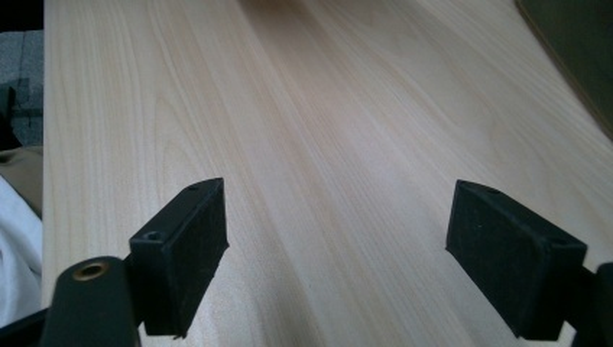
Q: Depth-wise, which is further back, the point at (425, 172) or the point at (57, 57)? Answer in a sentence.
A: It would be the point at (57, 57).
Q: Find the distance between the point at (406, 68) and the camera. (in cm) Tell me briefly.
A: Roughly 21.8cm from the viewpoint.
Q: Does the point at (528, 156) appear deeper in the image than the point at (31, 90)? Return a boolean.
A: False
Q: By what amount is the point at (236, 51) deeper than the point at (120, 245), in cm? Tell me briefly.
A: Just about 8.1cm.
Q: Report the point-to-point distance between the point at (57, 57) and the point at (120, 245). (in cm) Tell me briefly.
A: Roughly 16.9cm.
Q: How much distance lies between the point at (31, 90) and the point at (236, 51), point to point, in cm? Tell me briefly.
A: Roughly 135.3cm.
